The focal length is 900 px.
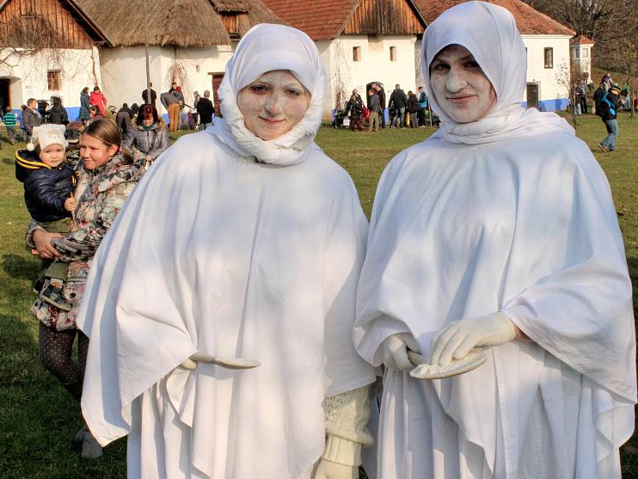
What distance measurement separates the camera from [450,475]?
2.90 m

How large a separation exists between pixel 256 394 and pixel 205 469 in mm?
300

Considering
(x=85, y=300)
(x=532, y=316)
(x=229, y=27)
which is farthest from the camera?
(x=229, y=27)

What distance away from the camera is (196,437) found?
300cm

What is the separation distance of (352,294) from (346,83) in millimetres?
34526

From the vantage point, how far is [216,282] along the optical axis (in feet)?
9.81

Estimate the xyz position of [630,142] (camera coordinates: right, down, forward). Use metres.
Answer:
(8.15, -2.54, 23.50)

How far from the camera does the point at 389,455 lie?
302 centimetres

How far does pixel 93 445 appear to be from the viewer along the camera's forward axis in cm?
520

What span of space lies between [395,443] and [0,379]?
4.23 m

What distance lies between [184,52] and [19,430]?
31.1 metres

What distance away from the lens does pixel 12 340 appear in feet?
23.9

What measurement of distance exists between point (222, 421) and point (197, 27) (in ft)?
111

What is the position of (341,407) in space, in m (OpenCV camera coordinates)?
(0.08, 0.59, 3.16)

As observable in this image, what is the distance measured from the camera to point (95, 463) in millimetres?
5143

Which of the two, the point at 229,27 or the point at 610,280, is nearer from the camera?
the point at 610,280

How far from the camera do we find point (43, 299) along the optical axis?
15.6 ft

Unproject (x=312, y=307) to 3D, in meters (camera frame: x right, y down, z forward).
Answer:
(-0.02, 0.23, 3.03)

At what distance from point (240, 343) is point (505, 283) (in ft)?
2.97

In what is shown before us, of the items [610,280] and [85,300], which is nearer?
[610,280]

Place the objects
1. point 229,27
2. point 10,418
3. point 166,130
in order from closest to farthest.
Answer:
1. point 10,418
2. point 166,130
3. point 229,27

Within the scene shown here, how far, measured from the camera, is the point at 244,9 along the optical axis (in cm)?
3854

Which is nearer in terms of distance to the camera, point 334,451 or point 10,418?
point 334,451
